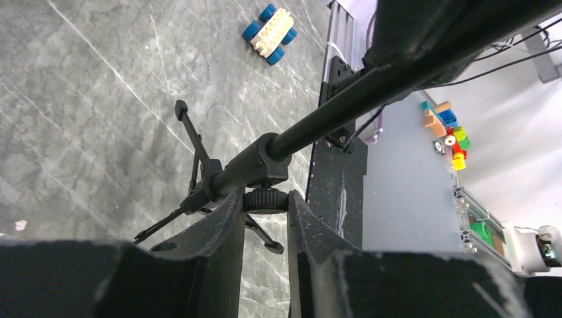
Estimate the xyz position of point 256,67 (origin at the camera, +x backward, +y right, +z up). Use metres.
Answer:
(-0.409, -0.034, 0.134)

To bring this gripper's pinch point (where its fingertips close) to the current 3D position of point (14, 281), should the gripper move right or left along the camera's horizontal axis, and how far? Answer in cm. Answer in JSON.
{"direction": "left", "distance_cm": 2.4}

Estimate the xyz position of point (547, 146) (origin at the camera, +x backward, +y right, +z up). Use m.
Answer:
(-1.083, 1.021, 0.056)

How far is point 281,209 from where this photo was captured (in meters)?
0.136

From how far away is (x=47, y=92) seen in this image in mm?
234

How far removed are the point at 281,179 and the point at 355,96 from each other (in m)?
0.061

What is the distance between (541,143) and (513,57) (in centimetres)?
61.6

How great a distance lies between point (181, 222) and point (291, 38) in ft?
1.090

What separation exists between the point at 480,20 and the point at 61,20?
12.91 inches

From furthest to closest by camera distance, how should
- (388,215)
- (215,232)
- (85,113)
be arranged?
1. (388,215)
2. (85,113)
3. (215,232)

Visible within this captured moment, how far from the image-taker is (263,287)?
0.997ft

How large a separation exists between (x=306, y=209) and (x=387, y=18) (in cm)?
7.1

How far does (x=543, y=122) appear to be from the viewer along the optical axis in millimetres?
986

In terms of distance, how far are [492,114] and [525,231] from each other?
396 millimetres

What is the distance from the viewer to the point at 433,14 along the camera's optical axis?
6.1 cm

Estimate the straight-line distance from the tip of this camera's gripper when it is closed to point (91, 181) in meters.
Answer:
0.171

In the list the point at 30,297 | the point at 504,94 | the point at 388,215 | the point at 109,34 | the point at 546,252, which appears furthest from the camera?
the point at 504,94

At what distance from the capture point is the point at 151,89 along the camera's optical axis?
29.4 cm

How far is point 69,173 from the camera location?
0.740 ft

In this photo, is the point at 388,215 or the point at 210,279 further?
the point at 388,215

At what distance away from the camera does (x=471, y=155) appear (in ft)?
3.923

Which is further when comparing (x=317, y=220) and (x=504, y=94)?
(x=504, y=94)

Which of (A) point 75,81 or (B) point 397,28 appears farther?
(A) point 75,81

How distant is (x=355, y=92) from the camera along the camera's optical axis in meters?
0.090

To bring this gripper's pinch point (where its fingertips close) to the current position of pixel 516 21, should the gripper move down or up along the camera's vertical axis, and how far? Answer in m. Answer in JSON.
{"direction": "up", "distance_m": 0.047}

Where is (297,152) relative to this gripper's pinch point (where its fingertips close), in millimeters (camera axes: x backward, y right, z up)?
(-257, 31, 29)

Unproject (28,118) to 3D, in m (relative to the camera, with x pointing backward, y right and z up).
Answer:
(-0.220, -0.195, 0.033)
